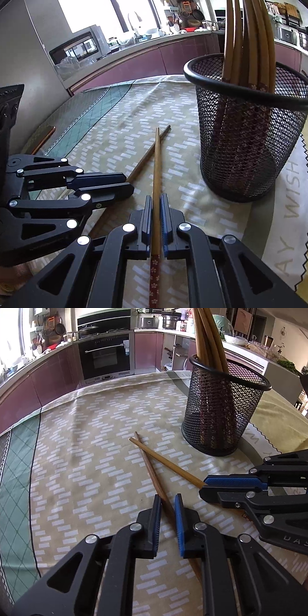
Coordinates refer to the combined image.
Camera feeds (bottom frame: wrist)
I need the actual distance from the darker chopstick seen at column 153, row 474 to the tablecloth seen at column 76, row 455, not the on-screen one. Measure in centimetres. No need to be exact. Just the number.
10
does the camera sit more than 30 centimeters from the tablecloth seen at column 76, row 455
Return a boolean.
False
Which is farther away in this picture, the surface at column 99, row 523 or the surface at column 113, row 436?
surface at column 113, row 436
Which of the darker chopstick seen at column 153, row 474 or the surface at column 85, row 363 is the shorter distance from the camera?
darker chopstick seen at column 153, row 474
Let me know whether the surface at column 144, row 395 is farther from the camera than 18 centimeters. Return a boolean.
True
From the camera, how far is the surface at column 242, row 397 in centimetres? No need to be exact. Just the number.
10
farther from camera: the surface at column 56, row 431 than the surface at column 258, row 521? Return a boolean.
True
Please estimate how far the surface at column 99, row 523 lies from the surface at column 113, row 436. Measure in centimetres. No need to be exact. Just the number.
11
